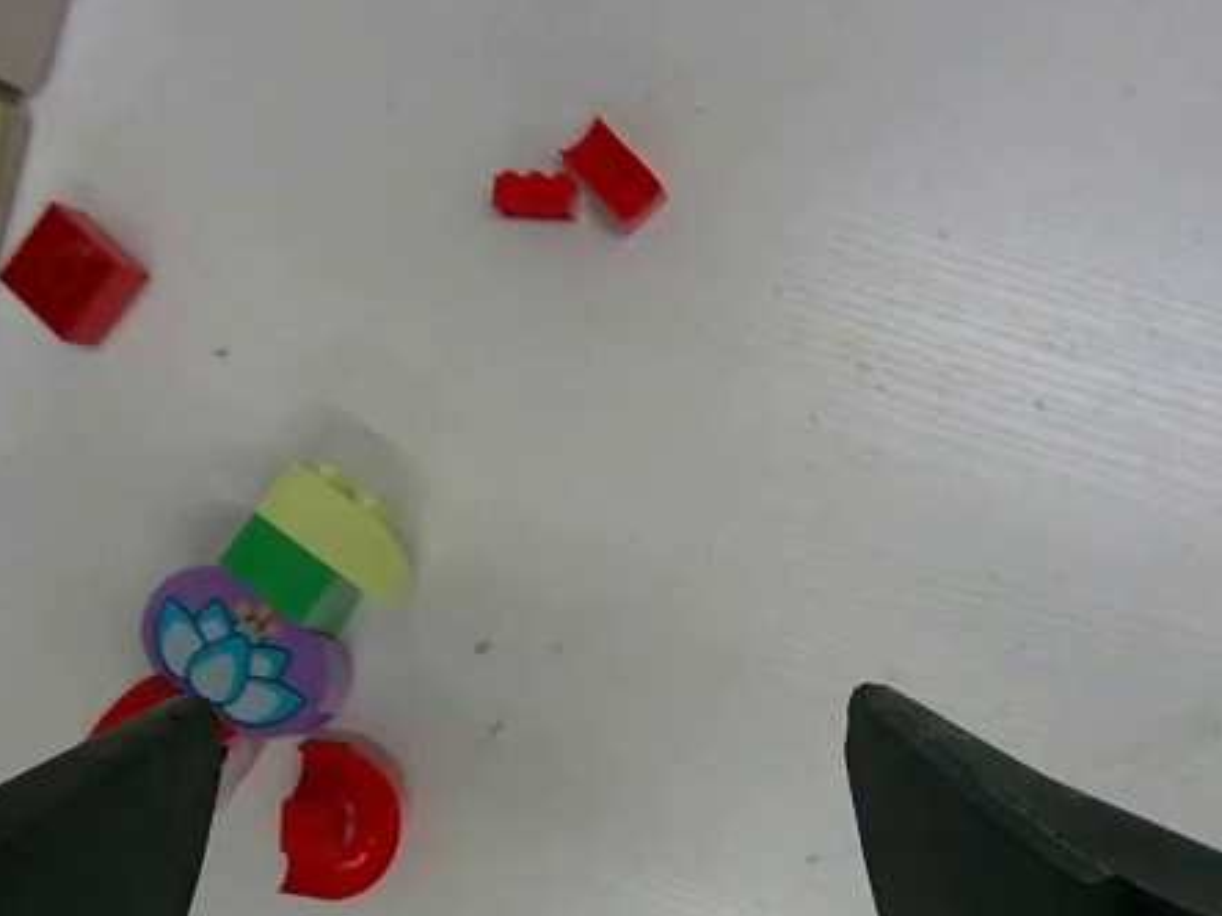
Operator: How wide should I open the fingers to get around the tiny red brick at <75, 277>? Answer in centimetres. Digits only.
Robot: 3.6
Operator: Give me the depth of the tiny red brick at <75, 277>. Answer in centimetres. Digits only.
Robot: 34.3
